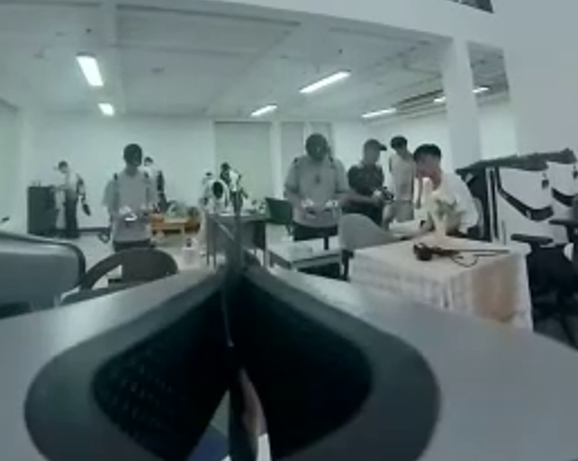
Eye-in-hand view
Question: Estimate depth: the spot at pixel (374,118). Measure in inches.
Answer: 331.3 in

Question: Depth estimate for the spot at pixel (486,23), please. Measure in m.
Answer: 3.578 m

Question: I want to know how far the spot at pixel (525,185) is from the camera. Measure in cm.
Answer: 277.6 cm

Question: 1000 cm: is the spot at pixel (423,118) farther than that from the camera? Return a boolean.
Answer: false

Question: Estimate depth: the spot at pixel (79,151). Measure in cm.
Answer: 627.0 cm

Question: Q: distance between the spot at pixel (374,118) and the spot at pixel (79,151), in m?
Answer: 7.114 m

